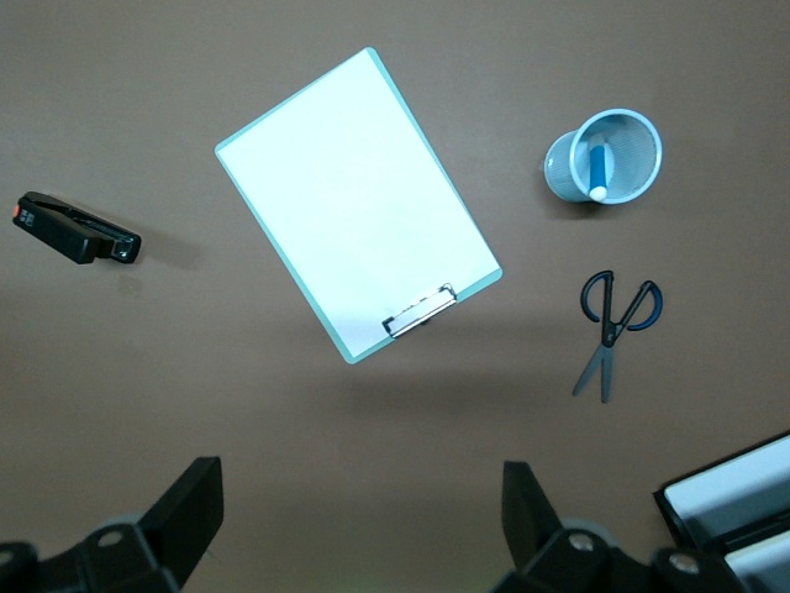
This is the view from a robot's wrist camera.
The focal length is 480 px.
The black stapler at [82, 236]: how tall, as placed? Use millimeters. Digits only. 89
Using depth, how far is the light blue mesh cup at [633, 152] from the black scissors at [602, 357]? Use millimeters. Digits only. 241
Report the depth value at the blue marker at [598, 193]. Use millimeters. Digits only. 447
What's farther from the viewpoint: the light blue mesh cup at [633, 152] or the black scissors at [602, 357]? black scissors
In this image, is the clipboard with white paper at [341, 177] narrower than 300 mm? yes
